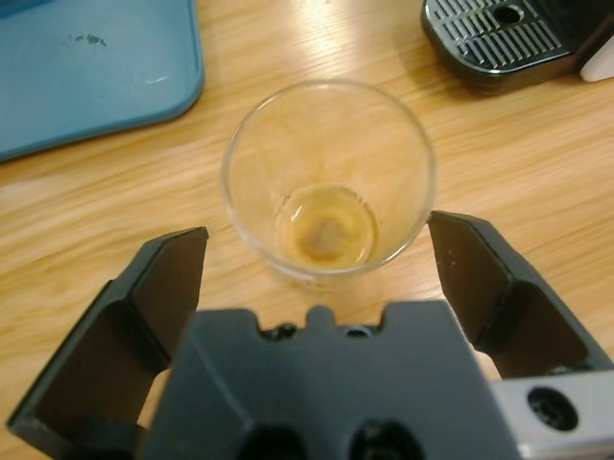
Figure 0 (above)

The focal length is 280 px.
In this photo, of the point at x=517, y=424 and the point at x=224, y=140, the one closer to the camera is the point at x=517, y=424.
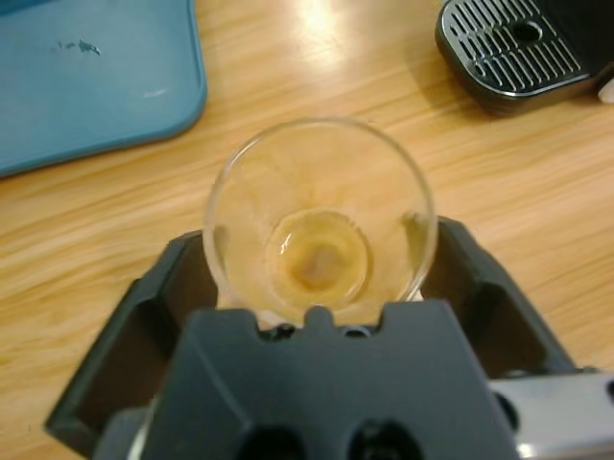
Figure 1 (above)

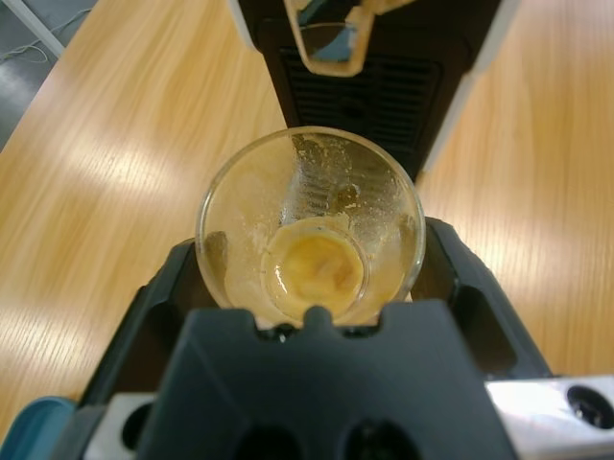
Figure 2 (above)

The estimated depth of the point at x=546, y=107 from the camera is 0.225 meters.
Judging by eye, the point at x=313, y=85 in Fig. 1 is 0.195 meters from the camera.
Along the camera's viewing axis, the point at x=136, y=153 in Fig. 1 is 0.184 meters out.
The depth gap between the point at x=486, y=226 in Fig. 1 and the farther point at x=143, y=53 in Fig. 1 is 0.026 meters.
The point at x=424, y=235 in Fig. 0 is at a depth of 0.174 meters.
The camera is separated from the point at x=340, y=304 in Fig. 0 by 0.165 meters.
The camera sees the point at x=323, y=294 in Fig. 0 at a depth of 0.166 meters.
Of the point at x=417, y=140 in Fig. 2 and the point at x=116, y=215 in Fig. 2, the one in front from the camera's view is the point at x=417, y=140 in Fig. 2.
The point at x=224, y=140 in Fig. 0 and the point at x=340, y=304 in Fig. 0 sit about 0.133 meters from each other.
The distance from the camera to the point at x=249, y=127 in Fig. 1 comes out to 0.188 meters.
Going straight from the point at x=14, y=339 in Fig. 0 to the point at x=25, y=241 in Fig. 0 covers 0.061 meters.
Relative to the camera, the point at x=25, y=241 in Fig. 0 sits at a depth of 0.179 meters.
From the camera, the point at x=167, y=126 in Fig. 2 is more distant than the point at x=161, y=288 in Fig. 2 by 0.184 meters.
